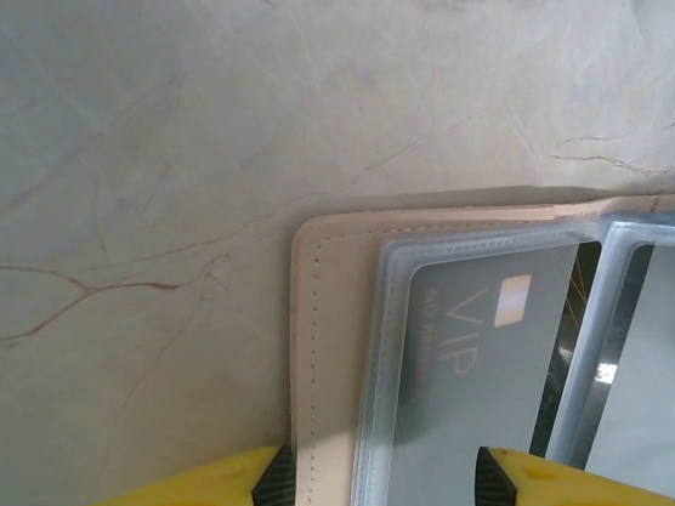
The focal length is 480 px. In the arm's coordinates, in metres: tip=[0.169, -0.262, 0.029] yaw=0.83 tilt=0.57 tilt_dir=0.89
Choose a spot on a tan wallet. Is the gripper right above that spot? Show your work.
Tan wallet: pixel (318, 363)
Spot straight below the gripper: (363, 448)
Gap right in the image ≈ -0.006 m
Gap up in the image ≈ 0.020 m
Image right, in the arm's axes = (cos(yaw), sin(yaw)) = (cos(0.83), sin(0.83)) = (0.675, 0.738)
Image up, in the arm's axes = (-sin(yaw), cos(yaw)) = (-0.738, 0.675)
Move = gap right × image right + gap up × image up = -0.006 × (0.675, 0.738) + 0.020 × (-0.738, 0.675) = (-0.019, 0.009) m
New position = tip + move = (0.169, -0.262) + (-0.019, 0.009) = (0.150, -0.253) m
Length of the move = √((-0.019)² + 0.009²) = 0.021 m
Lined up (within 0.02 m)? 0.021 ≥ 0.02, so no
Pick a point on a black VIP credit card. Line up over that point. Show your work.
Black VIP credit card: pixel (485, 351)
Spot straight below the gripper: (363, 448)
Gap right in the image ≈ 0.028 m
Gap up in the image ≈ 0.017 m
Image right, in the arm's axes = (cos(yaw), sin(yaw)) = (cos(0.83), sin(0.83)) = (0.675, 0.738)
Image up, in the arm's axes = (-sin(yaw), cos(yaw)) = (-0.738, 0.675)
Move = gap right × image right + gap up × image up = 0.028 × (0.675, 0.738) + 0.017 × (-0.738, 0.675) = (0.006, 0.032) m
New position = tip + move = (0.169, -0.262) + (0.006, 0.032) = (0.175, -0.230) m
Length of the move = √(0.006² + 0.032²) = 0.033 m
Lined up to begin with (within 0.02 m)? 0.033 ≥ 0.02, so no
